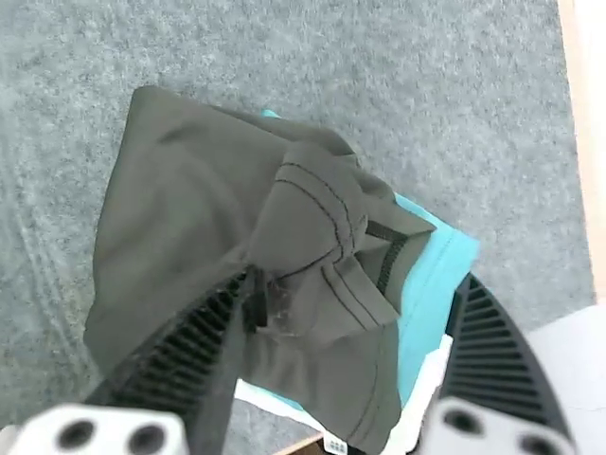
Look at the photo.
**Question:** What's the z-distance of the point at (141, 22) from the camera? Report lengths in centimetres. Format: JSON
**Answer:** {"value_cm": 23.4}

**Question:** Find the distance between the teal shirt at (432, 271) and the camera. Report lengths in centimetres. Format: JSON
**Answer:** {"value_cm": 25.8}

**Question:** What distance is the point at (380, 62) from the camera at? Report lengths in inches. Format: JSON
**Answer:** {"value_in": 11.2}

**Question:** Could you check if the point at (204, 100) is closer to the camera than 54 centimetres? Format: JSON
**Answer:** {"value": true}

